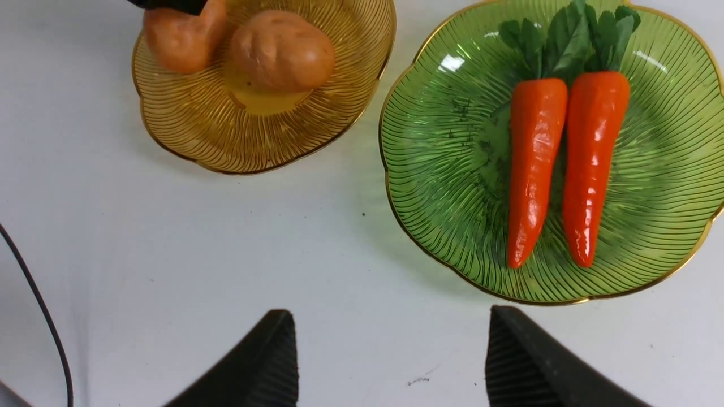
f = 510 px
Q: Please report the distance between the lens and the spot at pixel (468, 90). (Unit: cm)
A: 44 cm
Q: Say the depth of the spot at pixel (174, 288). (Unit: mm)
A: 454 mm
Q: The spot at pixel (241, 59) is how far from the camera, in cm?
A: 44 cm
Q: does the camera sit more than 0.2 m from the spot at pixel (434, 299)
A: Yes
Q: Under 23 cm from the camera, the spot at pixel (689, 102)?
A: No
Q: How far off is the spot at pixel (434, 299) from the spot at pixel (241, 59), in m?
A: 0.26 m
